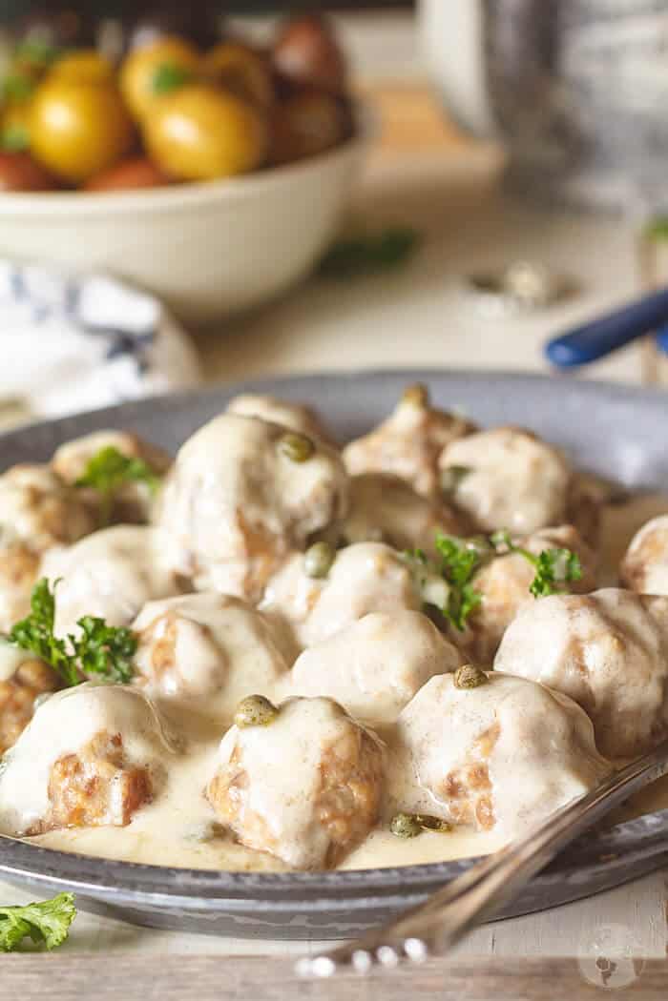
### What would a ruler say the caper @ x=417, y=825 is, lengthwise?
about 0.011 m

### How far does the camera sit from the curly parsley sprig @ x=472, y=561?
about 0.490 m

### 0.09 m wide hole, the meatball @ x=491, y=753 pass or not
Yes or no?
yes

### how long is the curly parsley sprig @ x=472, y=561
about 0.037 m

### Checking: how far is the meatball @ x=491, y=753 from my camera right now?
about 0.428 m

